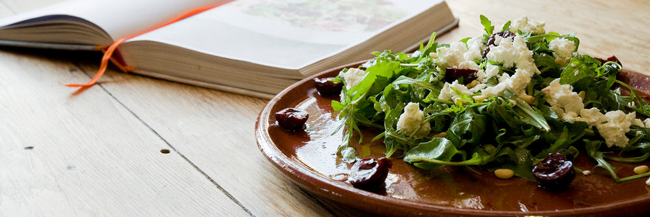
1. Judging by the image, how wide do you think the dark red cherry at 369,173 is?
About 1.0 inches.
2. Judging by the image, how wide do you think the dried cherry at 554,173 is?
About 0.8 inches.
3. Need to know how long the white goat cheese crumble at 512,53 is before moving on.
About 1.3 inches.
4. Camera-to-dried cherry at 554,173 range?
About 19.9 inches.
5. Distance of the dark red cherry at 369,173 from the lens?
About 20.6 inches.
